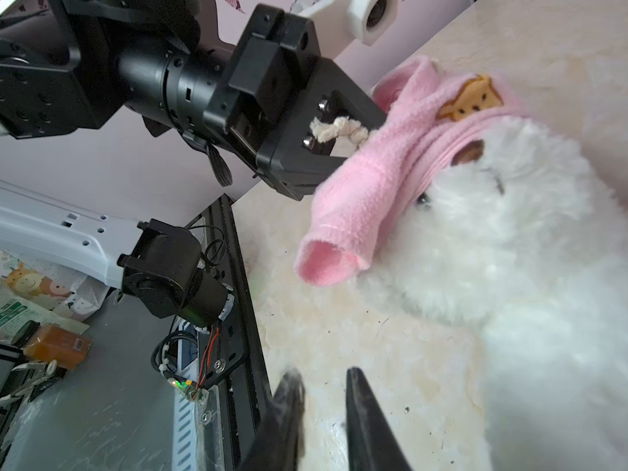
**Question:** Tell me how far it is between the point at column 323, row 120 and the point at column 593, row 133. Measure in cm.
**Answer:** 31.3

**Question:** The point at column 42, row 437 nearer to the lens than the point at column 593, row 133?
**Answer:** no

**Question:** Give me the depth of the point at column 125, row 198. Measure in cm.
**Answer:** 62.3

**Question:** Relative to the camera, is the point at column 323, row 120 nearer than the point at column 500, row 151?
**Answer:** no

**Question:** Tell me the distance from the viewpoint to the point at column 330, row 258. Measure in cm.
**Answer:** 13.8

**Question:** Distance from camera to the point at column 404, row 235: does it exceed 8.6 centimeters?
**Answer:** yes

